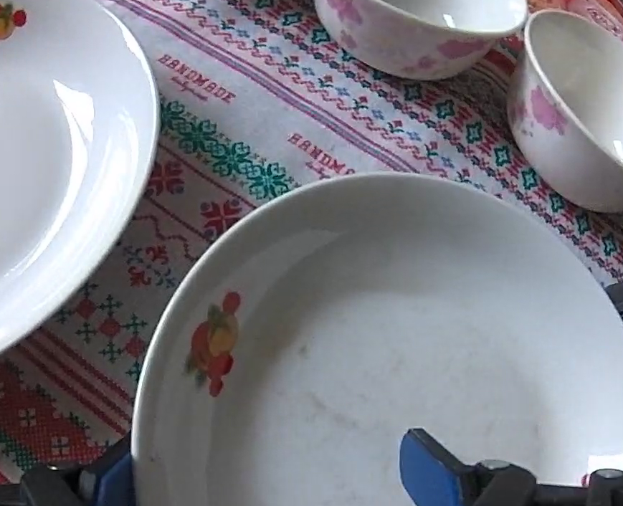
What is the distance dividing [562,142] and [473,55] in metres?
0.055

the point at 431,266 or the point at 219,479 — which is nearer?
the point at 219,479

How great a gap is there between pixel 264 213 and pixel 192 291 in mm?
33

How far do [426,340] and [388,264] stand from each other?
0.098 ft

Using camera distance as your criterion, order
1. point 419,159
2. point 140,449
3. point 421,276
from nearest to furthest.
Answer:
point 140,449, point 421,276, point 419,159

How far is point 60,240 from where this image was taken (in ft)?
0.542

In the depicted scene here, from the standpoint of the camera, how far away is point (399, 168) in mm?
225

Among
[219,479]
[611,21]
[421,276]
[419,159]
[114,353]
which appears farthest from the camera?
[611,21]

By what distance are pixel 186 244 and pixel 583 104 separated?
226 millimetres

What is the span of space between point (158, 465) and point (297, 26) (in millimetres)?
214

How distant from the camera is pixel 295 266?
0.562 feet

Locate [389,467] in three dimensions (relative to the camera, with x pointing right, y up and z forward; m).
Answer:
(0.026, -0.068, 0.159)

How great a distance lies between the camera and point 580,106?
0.265m

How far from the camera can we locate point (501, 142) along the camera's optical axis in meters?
0.252

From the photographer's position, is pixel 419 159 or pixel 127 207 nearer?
pixel 127 207

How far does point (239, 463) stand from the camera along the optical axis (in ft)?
0.480

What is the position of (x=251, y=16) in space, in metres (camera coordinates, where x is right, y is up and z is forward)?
(-0.028, 0.119, 0.248)

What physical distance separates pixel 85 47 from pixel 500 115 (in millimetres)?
200

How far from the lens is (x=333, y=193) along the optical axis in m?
0.171

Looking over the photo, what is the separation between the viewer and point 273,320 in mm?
167

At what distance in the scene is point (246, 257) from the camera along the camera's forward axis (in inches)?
6.26

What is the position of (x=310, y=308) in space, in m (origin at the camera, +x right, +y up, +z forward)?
(0.000, -0.018, 0.174)

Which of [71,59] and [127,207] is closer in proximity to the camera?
[127,207]
